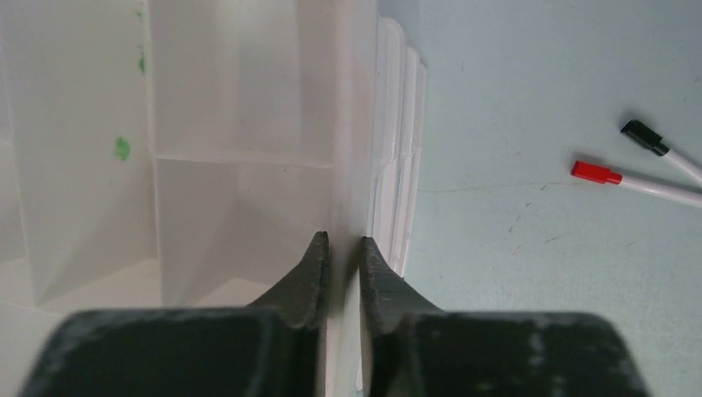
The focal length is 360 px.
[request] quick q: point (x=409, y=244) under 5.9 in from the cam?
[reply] nope
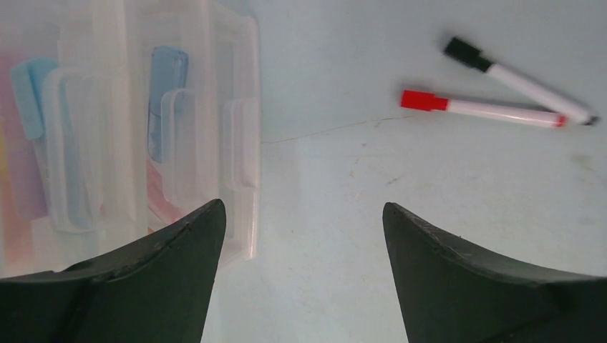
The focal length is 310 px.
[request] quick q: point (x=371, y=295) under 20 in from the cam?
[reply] yep
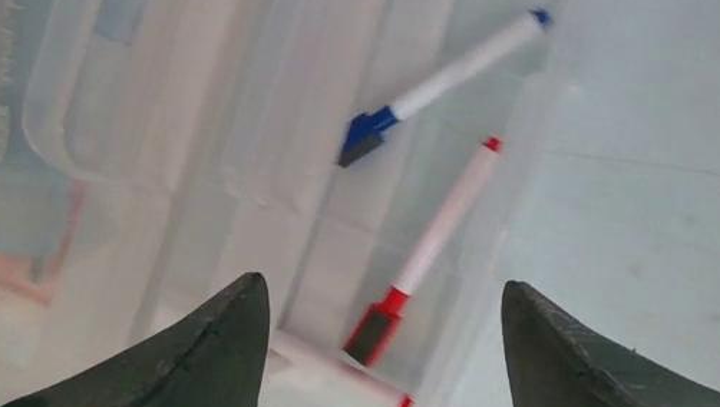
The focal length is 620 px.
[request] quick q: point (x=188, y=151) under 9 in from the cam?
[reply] yep
